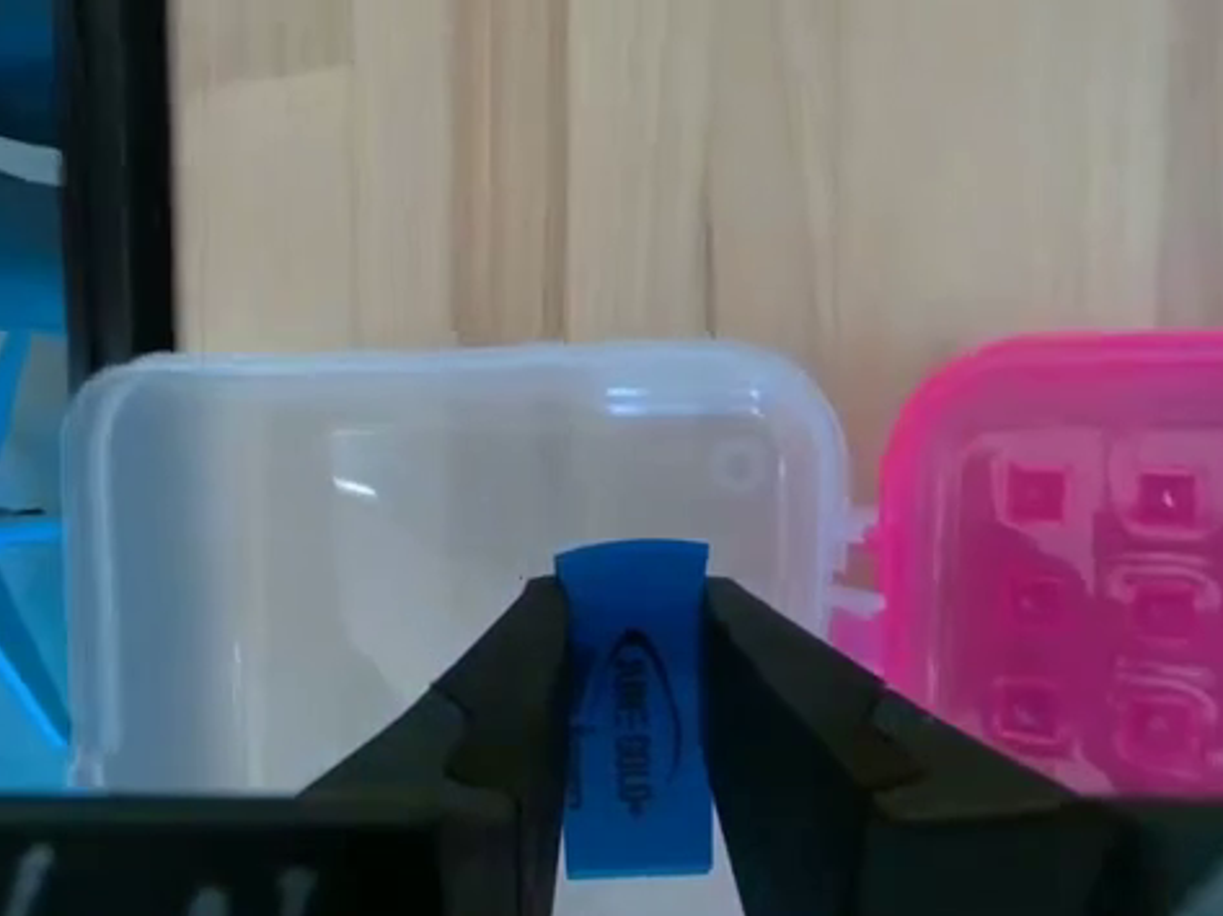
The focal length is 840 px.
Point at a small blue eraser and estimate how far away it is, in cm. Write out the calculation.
Location: (632, 705)
Opposite edges: (631, 541), (638, 875)
Size in pixels = √((638 − 631)² + (875 − 541)²) = 334 px
True size ≈ 3.9 cm
Distance from the camera = focal length × true size ÷ size in pixels = 840 × 3.9 ÷ 334 = 9.8 cm
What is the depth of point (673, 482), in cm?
15.1
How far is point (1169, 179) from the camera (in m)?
0.122
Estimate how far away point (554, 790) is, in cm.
7.5
